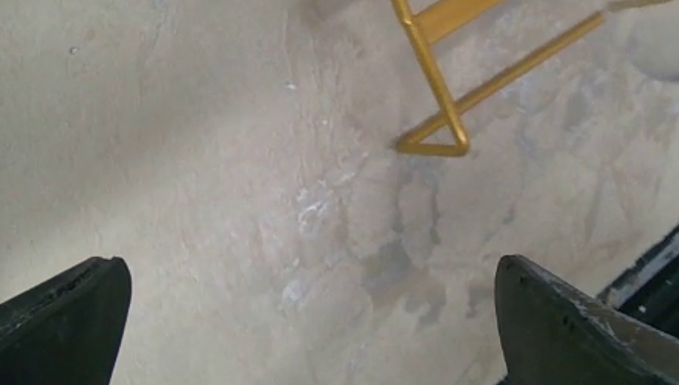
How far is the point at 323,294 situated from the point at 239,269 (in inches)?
1.53

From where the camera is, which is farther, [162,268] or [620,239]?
[620,239]

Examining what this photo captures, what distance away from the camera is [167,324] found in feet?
0.811

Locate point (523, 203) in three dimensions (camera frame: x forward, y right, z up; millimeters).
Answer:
(317, 89, -5)

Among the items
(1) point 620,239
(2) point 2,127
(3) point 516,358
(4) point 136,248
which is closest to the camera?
(3) point 516,358

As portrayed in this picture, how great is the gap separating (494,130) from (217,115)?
0.429 feet

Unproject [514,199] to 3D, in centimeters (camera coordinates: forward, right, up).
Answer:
(31.4, 8.4, -0.3)

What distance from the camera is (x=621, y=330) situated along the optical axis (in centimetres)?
9.8

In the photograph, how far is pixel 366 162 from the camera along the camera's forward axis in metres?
0.275

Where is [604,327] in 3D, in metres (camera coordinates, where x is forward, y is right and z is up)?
(0.099, 0.040, -0.020)

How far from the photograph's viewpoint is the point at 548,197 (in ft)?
1.061

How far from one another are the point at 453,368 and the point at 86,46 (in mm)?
212

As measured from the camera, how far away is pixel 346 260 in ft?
0.911

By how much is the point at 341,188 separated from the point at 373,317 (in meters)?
0.059

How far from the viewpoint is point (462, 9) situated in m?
0.228

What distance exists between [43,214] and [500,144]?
0.645 ft

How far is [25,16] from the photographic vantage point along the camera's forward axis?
0.693 ft

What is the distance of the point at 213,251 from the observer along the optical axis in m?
0.251

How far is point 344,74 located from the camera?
26.5cm

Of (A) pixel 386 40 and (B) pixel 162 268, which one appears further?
(A) pixel 386 40

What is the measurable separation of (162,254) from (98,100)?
0.197ft

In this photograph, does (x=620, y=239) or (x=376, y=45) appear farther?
(x=620, y=239)

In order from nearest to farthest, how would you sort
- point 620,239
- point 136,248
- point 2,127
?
point 2,127 → point 136,248 → point 620,239
